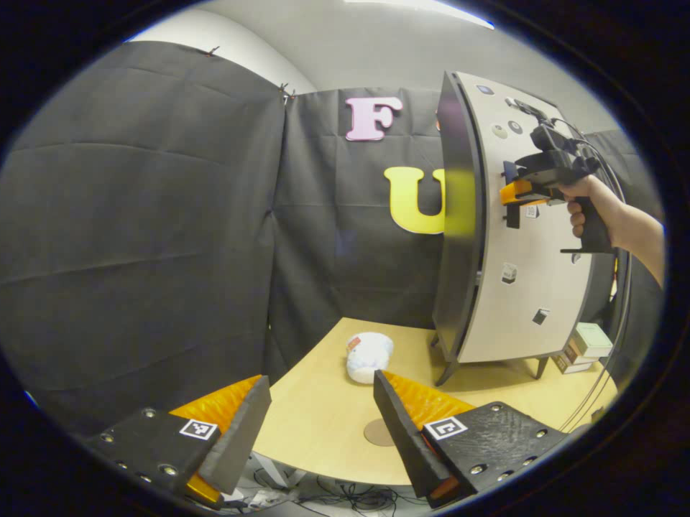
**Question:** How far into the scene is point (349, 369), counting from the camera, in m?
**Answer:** Point (349, 369) sits about 0.550 m away.

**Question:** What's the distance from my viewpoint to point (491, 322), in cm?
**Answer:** It's about 42.6 cm away.

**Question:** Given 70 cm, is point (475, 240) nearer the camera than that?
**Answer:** Yes

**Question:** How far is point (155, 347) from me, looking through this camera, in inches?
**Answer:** Looks like 19.7 in.

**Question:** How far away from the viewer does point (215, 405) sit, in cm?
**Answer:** It's roughly 8.5 cm from the lens.

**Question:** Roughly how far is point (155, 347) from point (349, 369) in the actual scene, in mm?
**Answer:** About 629 mm apart.

